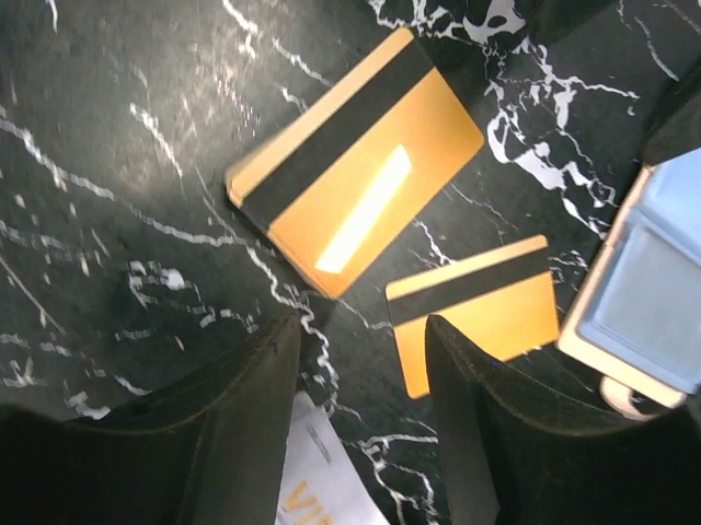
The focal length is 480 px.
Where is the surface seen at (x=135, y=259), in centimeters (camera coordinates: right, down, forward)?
(-7.5, -0.1, 16.7)

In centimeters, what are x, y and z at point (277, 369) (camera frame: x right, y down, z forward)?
(-1.7, 2.5, 11.4)

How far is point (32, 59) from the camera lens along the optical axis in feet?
0.49

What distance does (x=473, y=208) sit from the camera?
20.9cm

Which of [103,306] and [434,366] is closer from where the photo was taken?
[434,366]

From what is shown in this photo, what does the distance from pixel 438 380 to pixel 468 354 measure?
0.02 m

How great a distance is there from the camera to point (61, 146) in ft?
0.51

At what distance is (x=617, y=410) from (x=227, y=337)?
0.21 meters

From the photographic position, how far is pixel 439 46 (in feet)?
0.64

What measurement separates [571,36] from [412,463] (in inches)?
8.28

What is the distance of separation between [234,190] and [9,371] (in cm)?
9.6

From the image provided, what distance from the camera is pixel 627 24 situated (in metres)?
0.23

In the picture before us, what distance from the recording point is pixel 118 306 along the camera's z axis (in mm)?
168

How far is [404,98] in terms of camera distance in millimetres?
172

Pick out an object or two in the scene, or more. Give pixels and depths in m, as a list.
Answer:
- single card (475, 312): 0.216 m
- holder (678, 273): 0.242 m

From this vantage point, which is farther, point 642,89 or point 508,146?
point 642,89

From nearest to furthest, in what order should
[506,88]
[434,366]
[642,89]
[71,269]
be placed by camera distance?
1. [434,366]
2. [71,269]
3. [506,88]
4. [642,89]

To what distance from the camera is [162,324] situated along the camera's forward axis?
0.17 m
